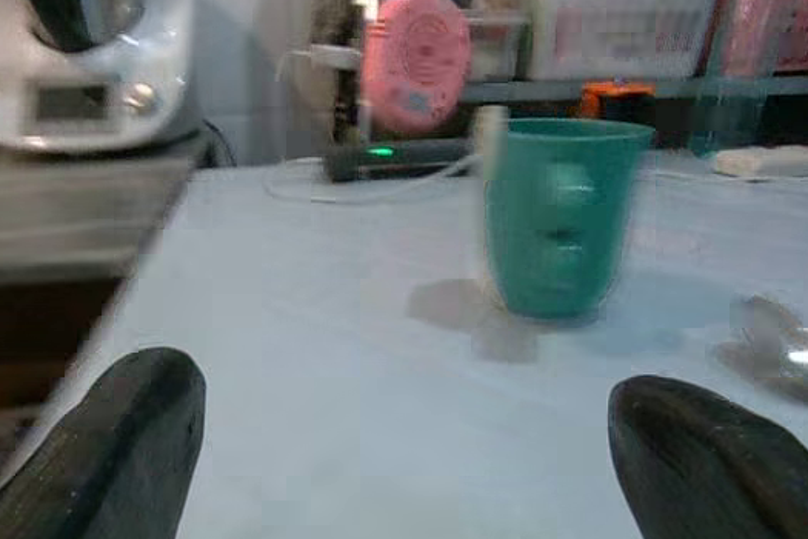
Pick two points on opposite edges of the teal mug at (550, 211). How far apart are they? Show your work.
Actual size: about 7.0 cm
Edge pixels: (483, 193), (624, 232)
Size in the image = sqrt((624 - 483)^2 + (232 - 193)^2) = 146 px
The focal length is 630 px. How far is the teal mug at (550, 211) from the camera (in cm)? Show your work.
Distance = focal length * actual size / size in the image = 630 * 7.0 / 146 = 30.2 cm
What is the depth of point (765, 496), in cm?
6.6
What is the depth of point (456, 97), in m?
0.73
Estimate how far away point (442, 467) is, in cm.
23.0
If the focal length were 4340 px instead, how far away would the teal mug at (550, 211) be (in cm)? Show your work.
Distance = focal length * actual size / size in the image = 4340 * 7.0 / 146 = 208.1 cm
